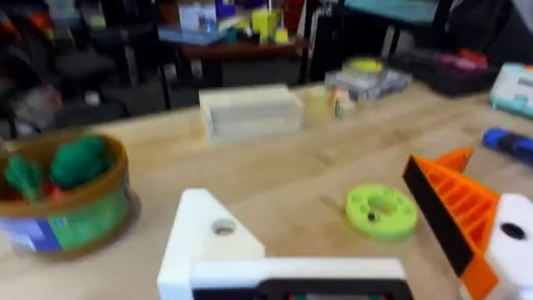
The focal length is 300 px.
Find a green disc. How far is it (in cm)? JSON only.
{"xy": [382, 211], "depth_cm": 40.9}
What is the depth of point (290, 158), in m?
0.511
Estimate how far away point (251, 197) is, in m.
0.426
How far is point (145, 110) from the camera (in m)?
2.563
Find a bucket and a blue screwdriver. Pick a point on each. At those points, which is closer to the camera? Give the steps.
Bucket: pixel (67, 196), depth ≈ 28.0 cm
Blue screwdriver: pixel (508, 143), depth ≈ 52.7 cm
Compare the depths: 28.0 < 52.7
Answer: bucket
